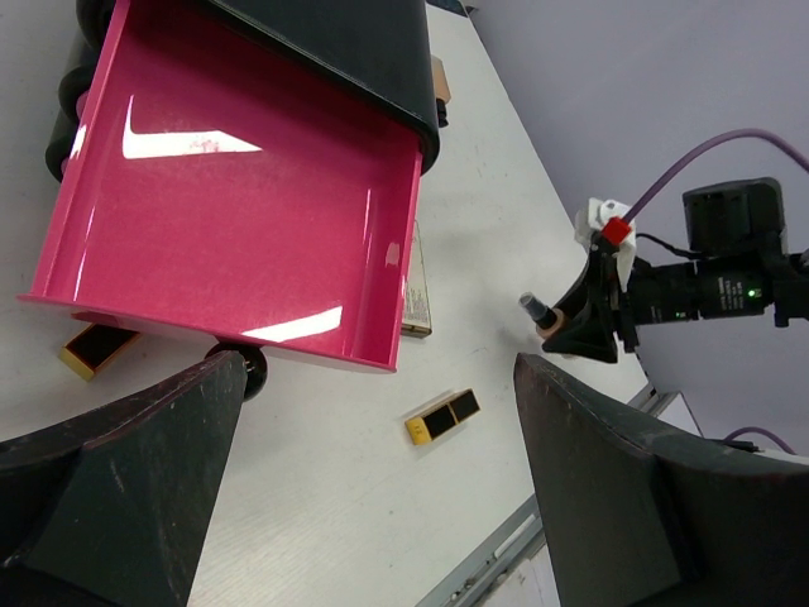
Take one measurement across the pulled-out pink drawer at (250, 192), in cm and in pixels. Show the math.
Real size: about 17.1 cm
Opposite edges: (76, 142), (410, 239)
Apparent size = sqrt((410 - 76)^2 + (239 - 142)^2) = 348 px
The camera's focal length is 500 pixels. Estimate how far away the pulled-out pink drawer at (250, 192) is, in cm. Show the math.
Depth = focal length * real size / apparent size = 500 * 17.1 / 348 = 24.6 cm
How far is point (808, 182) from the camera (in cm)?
63.9
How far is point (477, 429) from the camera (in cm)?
48.8
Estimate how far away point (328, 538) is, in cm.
35.3
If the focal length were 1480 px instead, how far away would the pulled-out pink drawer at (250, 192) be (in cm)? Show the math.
Depth = focal length * real size / apparent size = 1480 * 17.1 / 348 = 72.7 cm
